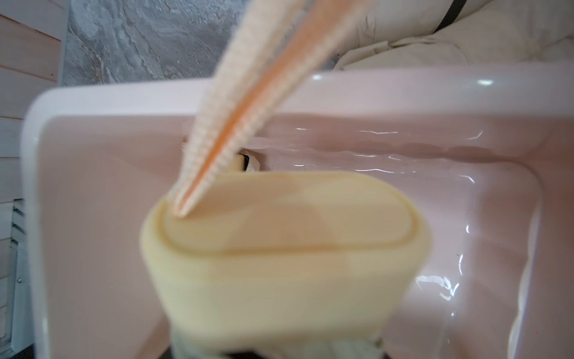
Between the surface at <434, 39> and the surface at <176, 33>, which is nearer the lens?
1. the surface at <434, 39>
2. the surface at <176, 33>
1

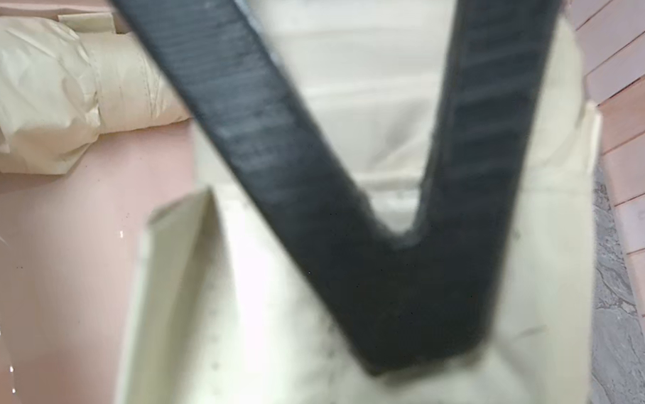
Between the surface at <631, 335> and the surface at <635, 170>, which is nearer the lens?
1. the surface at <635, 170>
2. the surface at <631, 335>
2

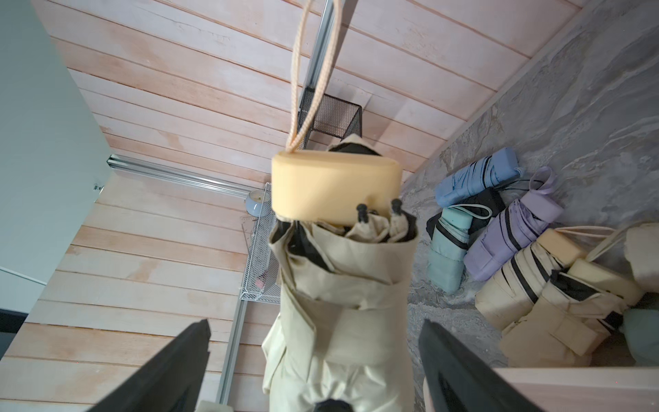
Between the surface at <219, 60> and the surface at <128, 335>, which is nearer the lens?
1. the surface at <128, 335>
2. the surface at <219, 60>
2

